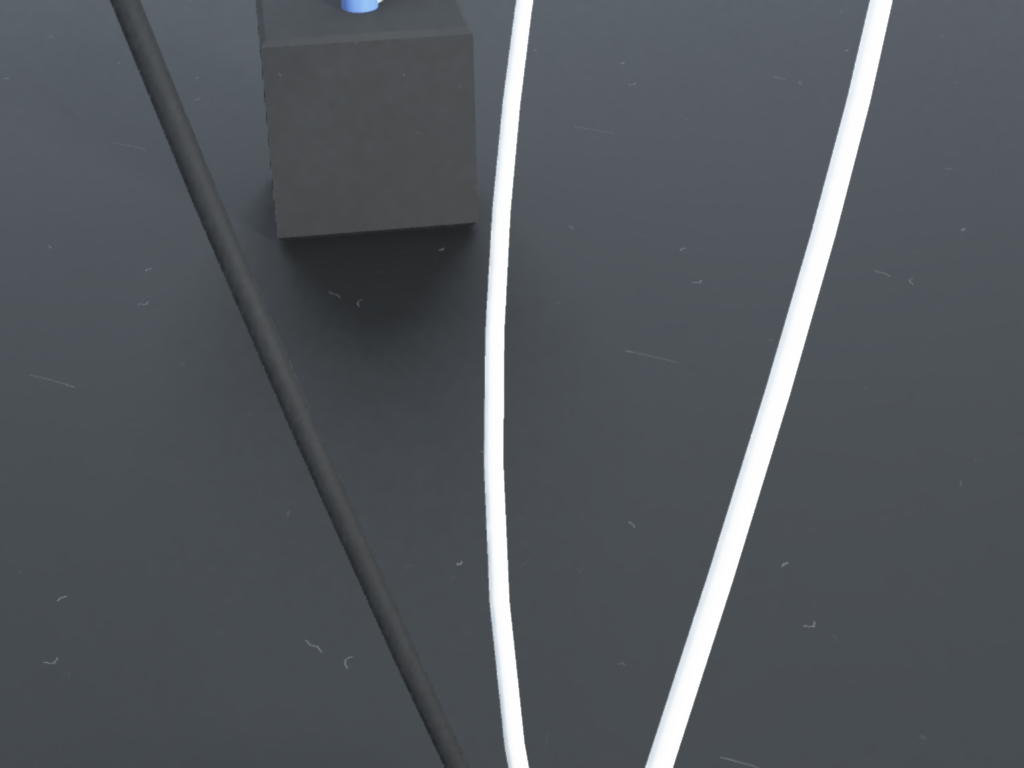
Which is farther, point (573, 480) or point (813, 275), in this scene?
point (573, 480)

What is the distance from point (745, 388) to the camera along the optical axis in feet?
1.698

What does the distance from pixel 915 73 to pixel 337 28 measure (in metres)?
0.277

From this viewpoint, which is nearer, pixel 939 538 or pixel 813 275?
pixel 813 275

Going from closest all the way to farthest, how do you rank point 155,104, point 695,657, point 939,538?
point 155,104, point 695,657, point 939,538

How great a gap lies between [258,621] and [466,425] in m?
0.101

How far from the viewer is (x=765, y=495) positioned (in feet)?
1.540

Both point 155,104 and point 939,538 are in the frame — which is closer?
point 155,104

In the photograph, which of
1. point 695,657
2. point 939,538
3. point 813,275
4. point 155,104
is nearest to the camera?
point 155,104

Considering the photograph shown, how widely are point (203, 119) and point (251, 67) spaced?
0.060 meters

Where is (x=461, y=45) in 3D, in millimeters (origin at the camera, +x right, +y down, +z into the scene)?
(-17, -112, 580)

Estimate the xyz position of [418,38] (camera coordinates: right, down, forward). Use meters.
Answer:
(-0.031, -0.113, 0.577)

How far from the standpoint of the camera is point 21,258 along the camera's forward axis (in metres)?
0.598

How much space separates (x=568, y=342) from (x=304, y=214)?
0.379 ft

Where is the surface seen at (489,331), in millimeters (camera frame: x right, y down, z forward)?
(-4, -9, 302)

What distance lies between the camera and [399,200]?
0.605 metres

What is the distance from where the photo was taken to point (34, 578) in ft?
1.450

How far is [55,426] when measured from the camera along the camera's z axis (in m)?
0.504

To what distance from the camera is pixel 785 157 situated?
664 mm

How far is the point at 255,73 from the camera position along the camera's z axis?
0.748 m

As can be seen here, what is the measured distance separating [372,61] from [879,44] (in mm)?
271

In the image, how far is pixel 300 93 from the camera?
58.0 centimetres

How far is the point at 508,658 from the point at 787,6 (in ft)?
1.930
